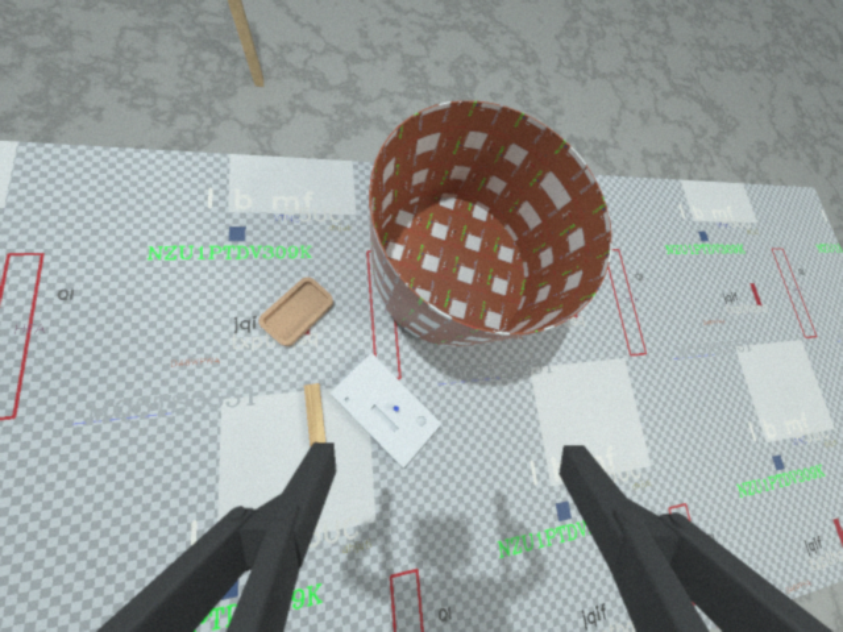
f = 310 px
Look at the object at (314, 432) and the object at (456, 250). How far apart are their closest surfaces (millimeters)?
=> About 121mm
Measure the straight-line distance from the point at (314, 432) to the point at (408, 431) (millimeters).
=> About 109mm
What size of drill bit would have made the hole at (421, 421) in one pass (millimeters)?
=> About 12mm
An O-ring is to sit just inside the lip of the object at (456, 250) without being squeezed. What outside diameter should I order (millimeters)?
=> About 246mm
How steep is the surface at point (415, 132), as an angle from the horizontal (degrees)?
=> About 87°
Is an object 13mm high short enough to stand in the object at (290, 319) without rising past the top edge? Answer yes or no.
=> No
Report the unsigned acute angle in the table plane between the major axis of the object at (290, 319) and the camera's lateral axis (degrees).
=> About 50°
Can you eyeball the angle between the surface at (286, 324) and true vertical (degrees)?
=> About 90°
